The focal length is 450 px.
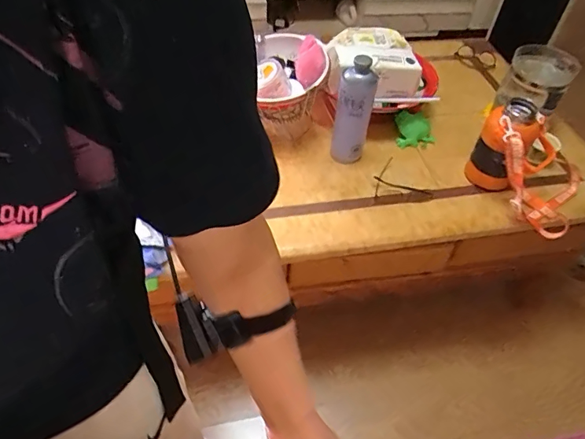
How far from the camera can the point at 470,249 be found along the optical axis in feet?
3.49

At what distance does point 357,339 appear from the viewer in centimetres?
130.4

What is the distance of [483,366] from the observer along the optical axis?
4.389ft

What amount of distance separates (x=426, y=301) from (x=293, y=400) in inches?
35.87

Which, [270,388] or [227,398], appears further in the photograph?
[227,398]

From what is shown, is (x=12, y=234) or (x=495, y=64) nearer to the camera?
(x=12, y=234)

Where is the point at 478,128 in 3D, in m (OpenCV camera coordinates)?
(0.540, -0.263, 1.290)

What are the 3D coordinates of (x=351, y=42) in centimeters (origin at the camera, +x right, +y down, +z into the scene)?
(16.1, -48.0, 120.3)

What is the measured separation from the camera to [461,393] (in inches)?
50.16

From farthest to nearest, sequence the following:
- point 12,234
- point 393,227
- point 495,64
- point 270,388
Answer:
point 495,64 → point 393,227 → point 270,388 → point 12,234

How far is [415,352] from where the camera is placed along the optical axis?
4.417 feet

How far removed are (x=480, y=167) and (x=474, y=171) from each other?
0.03 meters

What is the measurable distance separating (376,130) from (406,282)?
0.41 metres

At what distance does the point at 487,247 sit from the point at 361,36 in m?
0.65

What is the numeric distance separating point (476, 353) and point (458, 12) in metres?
1.69

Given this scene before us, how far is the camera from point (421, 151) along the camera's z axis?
1156 mm

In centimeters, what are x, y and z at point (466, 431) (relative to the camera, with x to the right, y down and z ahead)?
(46.9, 57.0, 120.2)

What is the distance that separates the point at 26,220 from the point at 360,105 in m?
0.85

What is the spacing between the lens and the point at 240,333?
1.419 feet

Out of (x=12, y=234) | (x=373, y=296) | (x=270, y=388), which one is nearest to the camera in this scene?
(x=12, y=234)

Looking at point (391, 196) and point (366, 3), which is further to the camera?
point (366, 3)

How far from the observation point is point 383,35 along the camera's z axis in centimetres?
122.0

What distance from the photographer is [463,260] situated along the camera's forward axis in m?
1.11
